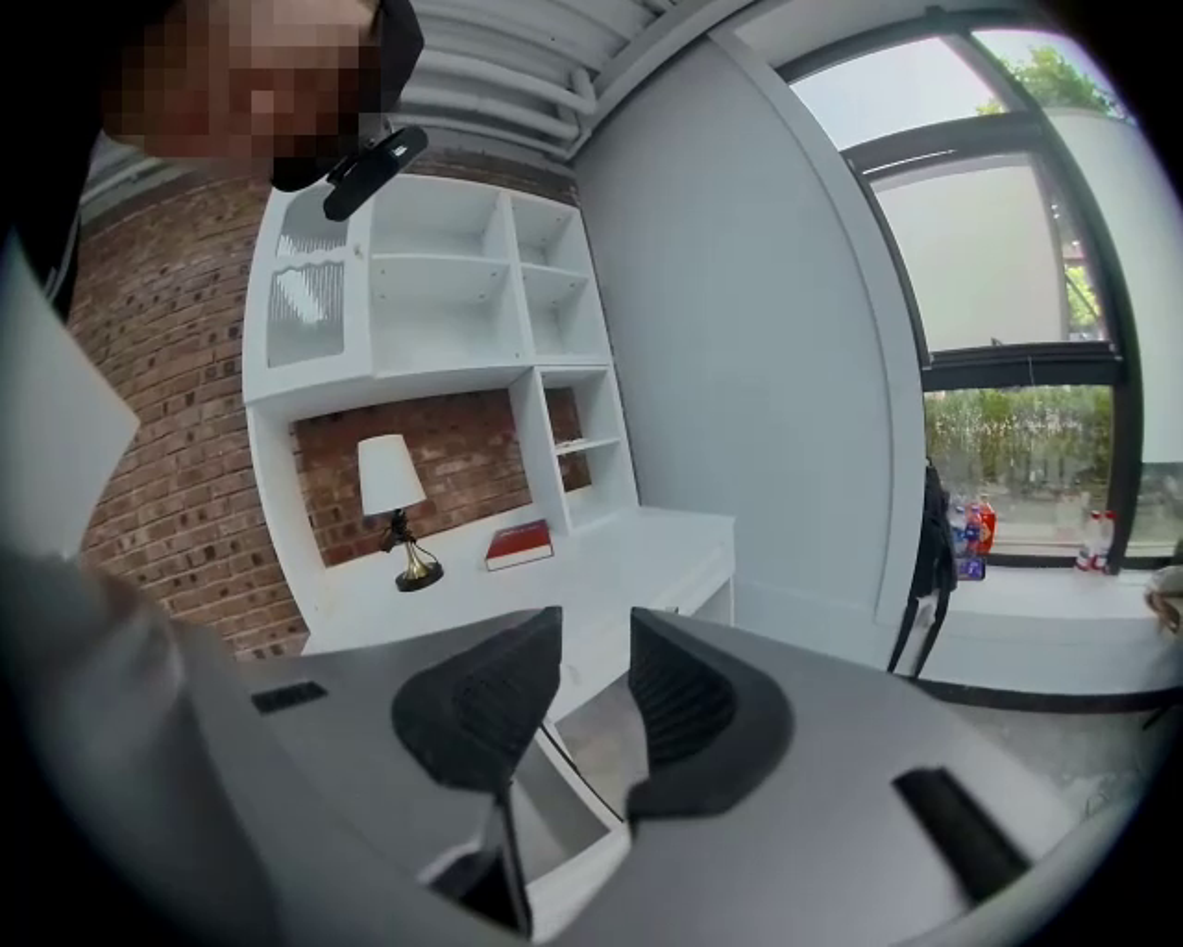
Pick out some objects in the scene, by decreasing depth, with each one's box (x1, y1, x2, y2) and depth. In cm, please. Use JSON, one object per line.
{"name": "red book", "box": [486, 520, 553, 572], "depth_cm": 73.1}
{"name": "table lamp", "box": [359, 435, 444, 592], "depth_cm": 57.0}

